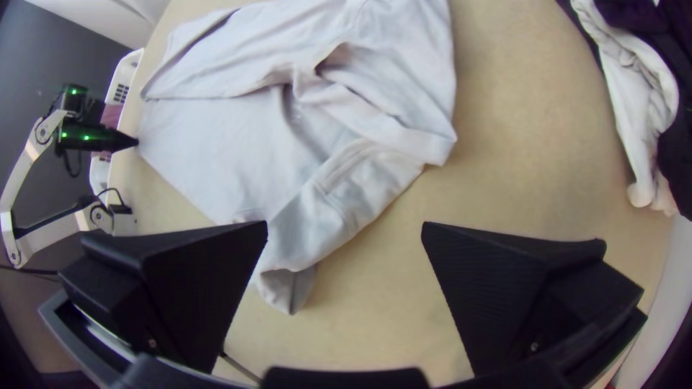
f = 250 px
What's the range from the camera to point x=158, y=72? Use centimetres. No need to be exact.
42 centimetres
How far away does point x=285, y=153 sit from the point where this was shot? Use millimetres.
262 millimetres
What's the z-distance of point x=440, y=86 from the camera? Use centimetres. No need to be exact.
19 centimetres
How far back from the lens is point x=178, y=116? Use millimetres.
354 millimetres
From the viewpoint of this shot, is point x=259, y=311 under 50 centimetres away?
Yes
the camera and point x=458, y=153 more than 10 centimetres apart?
Yes
